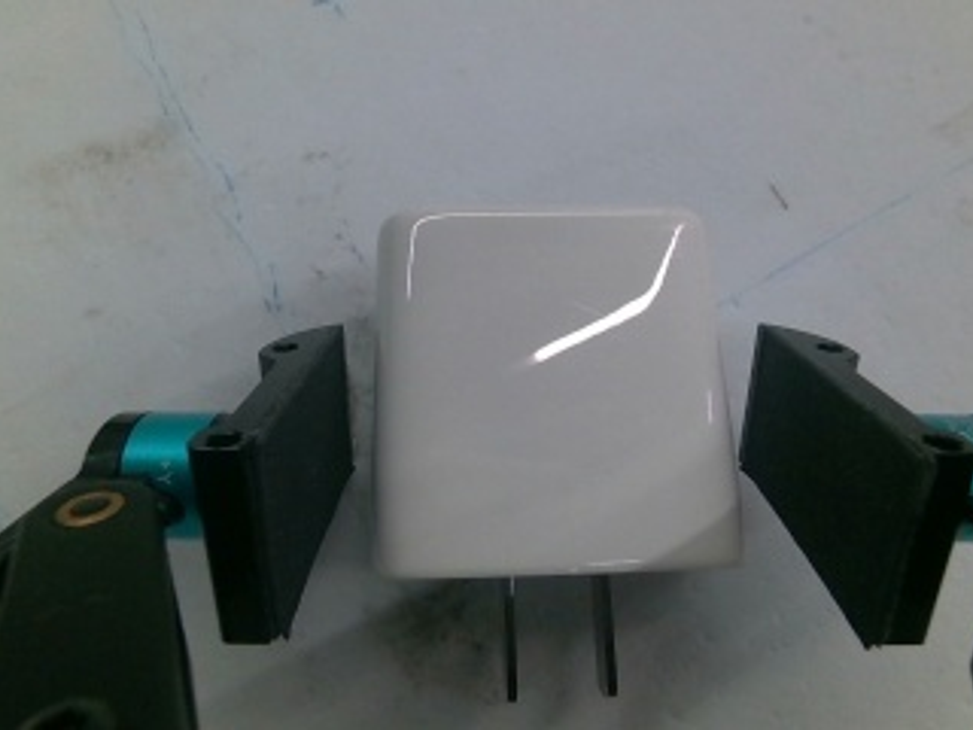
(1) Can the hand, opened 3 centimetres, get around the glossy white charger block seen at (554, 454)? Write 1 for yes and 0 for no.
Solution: 0
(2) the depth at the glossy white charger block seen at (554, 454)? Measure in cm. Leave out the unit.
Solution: 7.5
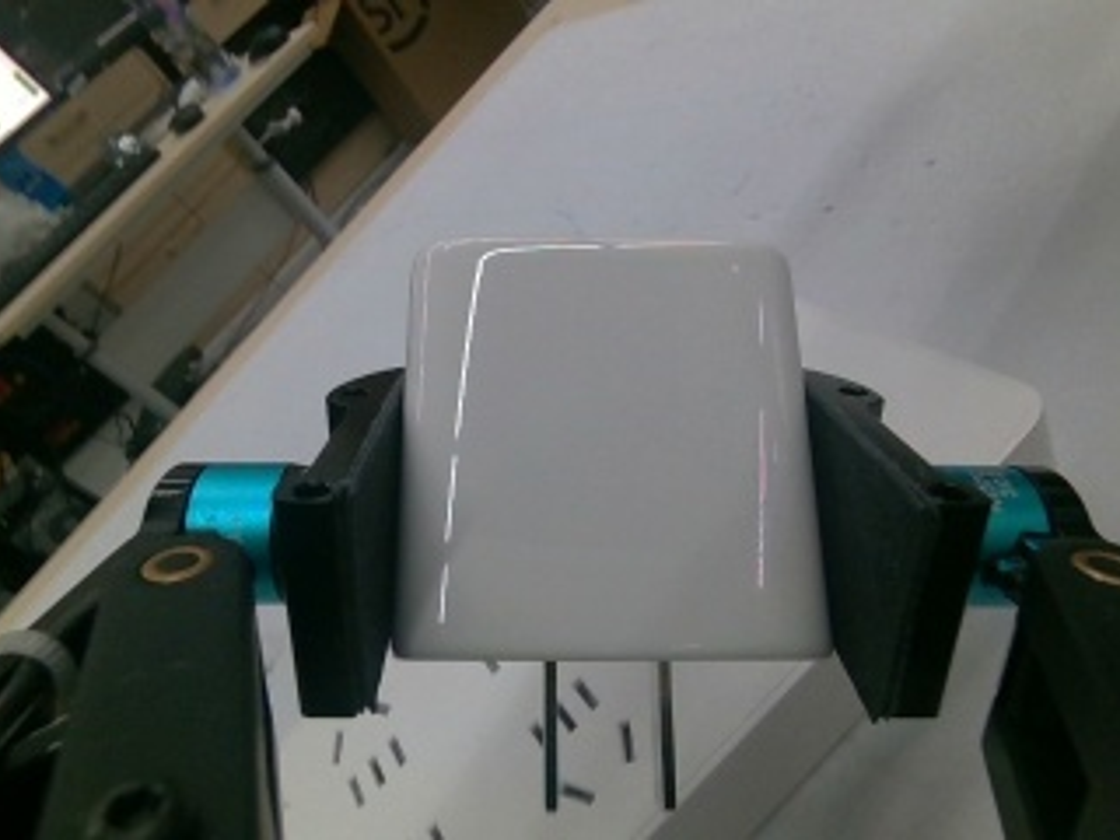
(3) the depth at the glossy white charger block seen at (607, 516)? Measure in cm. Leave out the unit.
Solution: 7.4
